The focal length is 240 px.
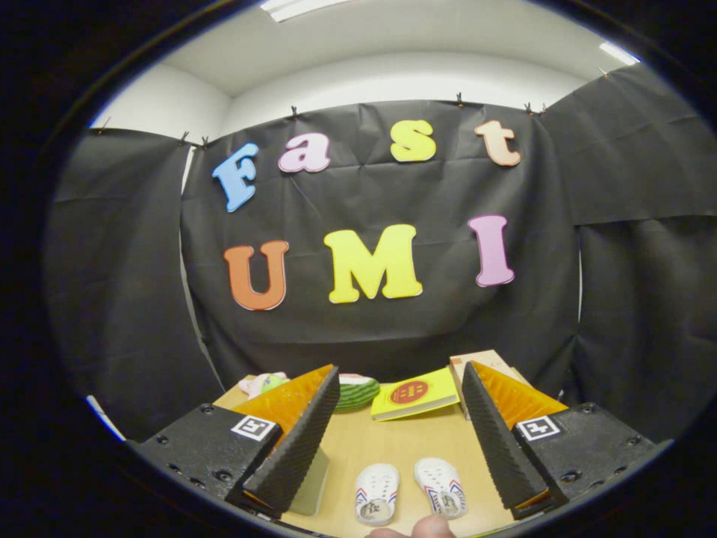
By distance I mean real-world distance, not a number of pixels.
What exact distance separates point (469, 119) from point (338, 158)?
749 mm

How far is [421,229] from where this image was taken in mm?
978

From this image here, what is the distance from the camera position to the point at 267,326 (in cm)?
105.1

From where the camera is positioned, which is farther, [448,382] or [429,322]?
[429,322]

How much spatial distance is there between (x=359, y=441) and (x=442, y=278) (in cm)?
74.0

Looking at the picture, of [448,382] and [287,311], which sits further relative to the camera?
[287,311]

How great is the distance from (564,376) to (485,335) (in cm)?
62.8

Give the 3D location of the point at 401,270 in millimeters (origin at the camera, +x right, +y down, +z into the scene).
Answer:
(171, 8, 970)

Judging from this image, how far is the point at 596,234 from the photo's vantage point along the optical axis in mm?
701

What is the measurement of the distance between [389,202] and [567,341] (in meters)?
1.167

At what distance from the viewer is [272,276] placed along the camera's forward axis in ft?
3.495

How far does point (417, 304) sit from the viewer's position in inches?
36.99

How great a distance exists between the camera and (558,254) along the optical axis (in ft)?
2.814

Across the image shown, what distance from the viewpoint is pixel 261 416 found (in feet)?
0.276

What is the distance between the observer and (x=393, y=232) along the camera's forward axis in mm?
995

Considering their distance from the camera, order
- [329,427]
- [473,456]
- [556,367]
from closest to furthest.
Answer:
[473,456], [329,427], [556,367]

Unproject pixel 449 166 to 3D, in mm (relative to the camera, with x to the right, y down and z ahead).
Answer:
(394, -550, 980)
